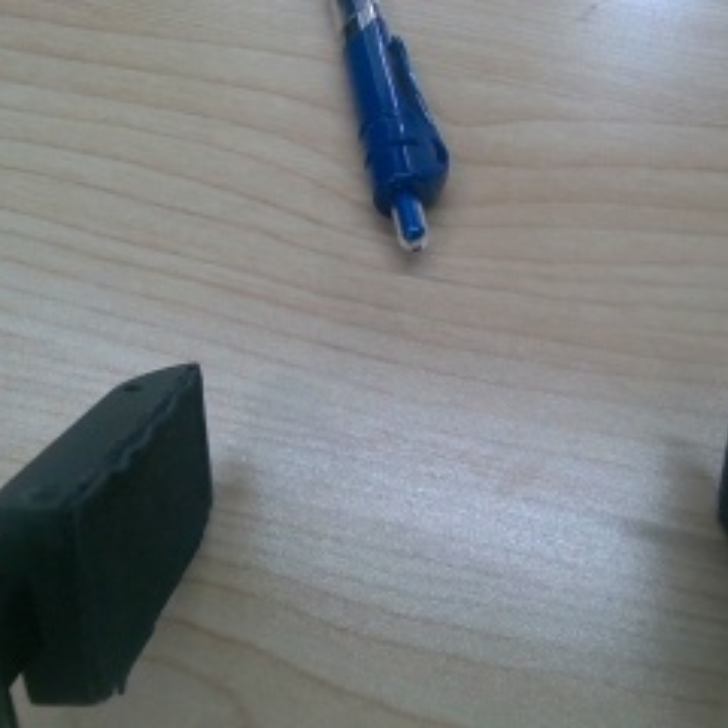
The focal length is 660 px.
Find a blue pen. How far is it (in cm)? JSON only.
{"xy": [407, 156], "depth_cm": 12.6}
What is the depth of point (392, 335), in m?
0.12
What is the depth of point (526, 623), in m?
0.10
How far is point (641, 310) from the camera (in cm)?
12.0
